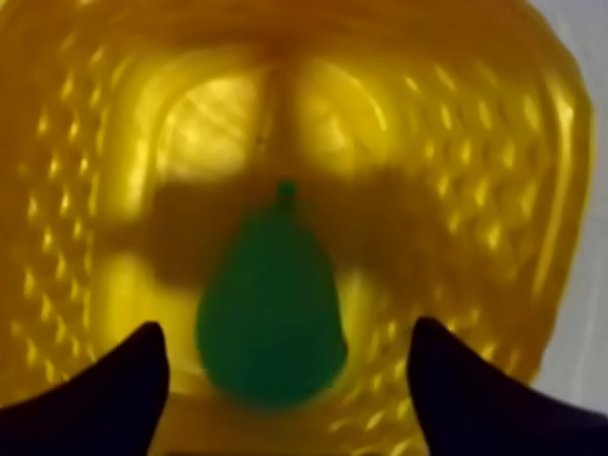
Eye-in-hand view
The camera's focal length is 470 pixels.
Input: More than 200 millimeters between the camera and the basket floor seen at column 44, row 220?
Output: No
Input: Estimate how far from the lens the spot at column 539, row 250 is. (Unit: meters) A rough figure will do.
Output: 0.14 meters
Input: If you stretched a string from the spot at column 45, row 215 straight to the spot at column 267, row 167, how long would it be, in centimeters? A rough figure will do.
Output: 10 centimeters
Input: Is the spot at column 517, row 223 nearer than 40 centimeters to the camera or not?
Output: Yes
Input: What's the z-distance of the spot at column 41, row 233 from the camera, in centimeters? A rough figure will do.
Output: 14 centimeters
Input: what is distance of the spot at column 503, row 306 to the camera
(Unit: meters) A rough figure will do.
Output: 0.16 meters
